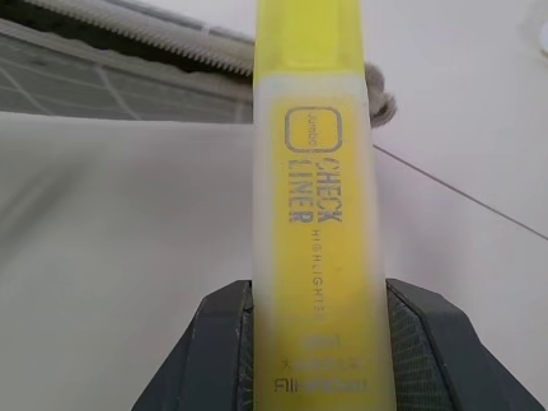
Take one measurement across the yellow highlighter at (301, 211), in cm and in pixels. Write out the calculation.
Real size ≈ 2.4 cm
Edge pixels: (253, 212), (377, 210)
Apparent size = √((377 − 253)² + (212 − 210)²) = 124 px
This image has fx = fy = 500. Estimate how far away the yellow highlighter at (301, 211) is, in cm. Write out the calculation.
Distance = focal length × real size ÷ apparent size = 500 × 2.4 ÷ 124 = 9.7 cm
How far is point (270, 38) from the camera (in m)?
0.12
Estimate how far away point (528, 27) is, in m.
0.37
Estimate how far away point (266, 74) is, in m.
0.11
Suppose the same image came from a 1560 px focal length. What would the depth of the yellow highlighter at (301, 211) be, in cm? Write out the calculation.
Distance = focal length × real size ÷ apparent size = 1560 × 2.4 ÷ 124 = 30.2 cm
